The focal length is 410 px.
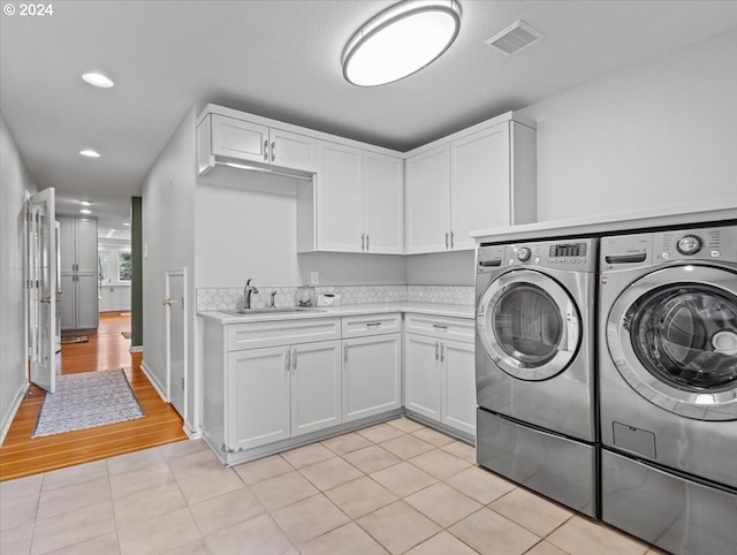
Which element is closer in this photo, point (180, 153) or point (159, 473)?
point (159, 473)

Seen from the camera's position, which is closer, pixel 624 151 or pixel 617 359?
pixel 617 359

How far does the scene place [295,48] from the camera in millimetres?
2303

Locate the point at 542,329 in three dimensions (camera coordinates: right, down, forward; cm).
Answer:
(93, 28, 218)

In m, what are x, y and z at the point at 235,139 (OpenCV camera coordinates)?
(-0.92, -0.96, 2.83)

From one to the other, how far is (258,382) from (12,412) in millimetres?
2440

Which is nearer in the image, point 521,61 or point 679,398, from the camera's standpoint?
point 679,398

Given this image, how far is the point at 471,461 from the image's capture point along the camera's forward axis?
8.51ft

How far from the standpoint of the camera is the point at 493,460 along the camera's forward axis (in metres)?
2.42

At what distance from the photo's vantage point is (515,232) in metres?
2.29

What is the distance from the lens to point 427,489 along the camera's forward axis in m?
2.26

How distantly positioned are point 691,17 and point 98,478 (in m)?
4.08

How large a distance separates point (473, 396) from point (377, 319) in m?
0.92

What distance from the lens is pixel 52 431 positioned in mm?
3121

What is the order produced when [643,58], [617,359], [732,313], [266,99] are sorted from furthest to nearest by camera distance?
[266,99]
[643,58]
[617,359]
[732,313]

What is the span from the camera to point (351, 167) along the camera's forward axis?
3.48 meters

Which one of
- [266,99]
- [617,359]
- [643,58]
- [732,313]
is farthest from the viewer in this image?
[266,99]

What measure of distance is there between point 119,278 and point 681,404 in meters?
14.3

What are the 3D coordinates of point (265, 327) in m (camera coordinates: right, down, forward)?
(-0.67, 0.33, 2.65)

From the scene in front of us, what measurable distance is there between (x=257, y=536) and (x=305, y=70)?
8.44 ft

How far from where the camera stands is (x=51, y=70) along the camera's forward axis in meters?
2.56

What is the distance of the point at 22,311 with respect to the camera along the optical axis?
405cm

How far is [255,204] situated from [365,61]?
1.50 meters
